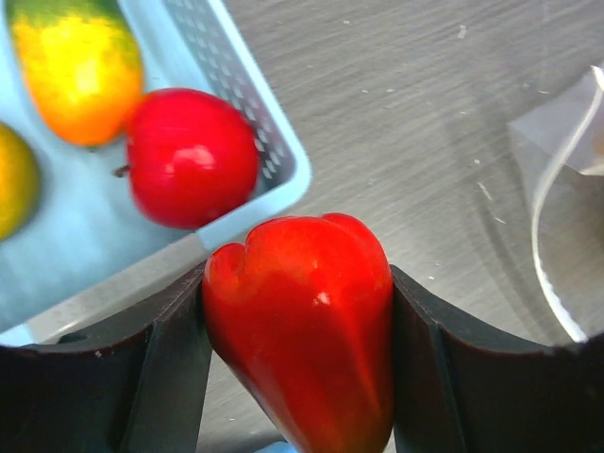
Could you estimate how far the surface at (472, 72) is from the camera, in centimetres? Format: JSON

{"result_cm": 30.8}

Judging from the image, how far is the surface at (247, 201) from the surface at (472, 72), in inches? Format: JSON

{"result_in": 9.0}

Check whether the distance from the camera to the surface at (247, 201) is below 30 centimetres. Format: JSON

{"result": true}

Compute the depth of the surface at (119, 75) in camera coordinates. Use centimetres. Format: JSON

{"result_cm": 20.6}

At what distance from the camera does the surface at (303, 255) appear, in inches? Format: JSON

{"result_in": 3.8}

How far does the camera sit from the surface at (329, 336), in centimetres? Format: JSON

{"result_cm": 9.3}

